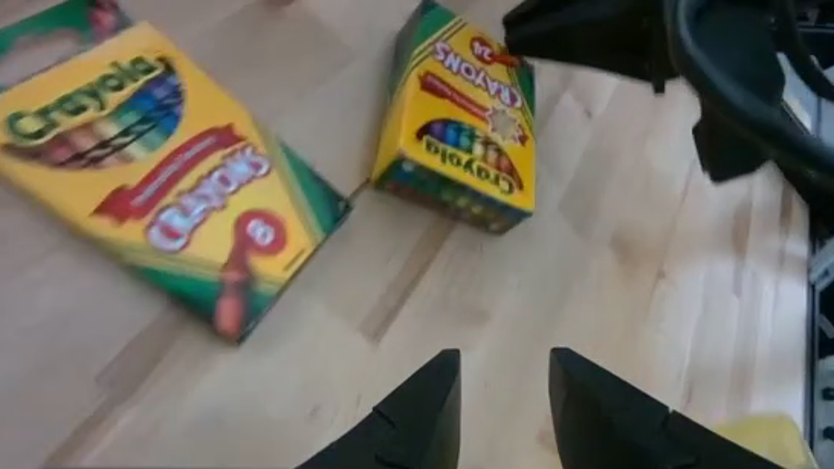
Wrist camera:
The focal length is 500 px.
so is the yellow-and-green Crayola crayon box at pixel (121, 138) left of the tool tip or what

Yes.

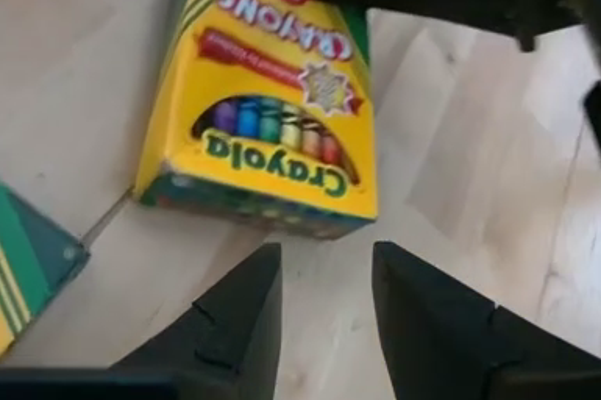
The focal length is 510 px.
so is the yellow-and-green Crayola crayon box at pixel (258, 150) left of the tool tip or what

Yes.

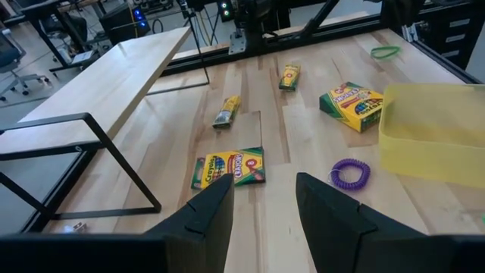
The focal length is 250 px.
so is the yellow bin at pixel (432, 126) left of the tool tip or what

No.

